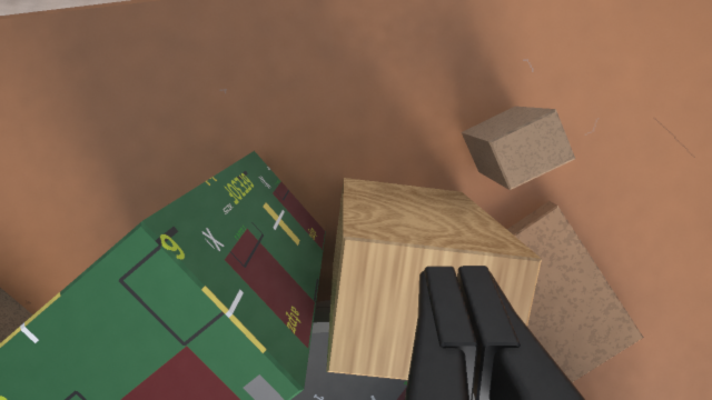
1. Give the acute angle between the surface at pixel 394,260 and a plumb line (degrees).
90
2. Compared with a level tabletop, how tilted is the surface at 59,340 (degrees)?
0
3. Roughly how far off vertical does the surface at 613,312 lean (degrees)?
90
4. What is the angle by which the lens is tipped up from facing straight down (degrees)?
12
